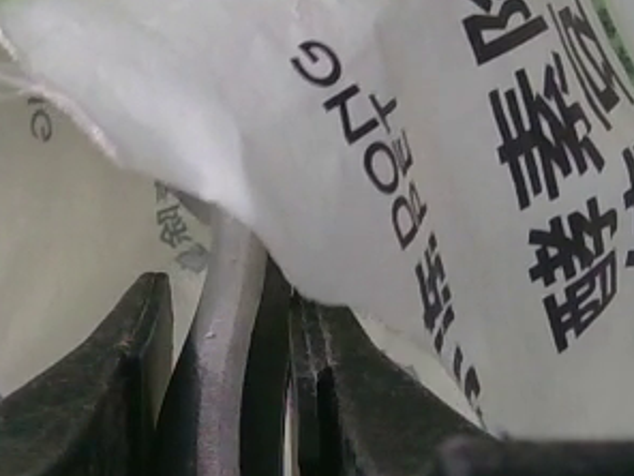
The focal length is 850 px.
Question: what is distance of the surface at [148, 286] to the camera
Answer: 13.5 centimeters

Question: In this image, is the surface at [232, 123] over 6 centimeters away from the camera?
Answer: yes

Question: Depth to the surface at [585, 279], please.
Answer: 15.1 centimeters

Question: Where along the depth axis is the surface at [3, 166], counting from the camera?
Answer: 16.9 centimeters

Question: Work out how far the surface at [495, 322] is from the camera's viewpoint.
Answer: 14.1 centimeters

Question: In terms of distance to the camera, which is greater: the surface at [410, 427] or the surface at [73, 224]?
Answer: the surface at [73, 224]

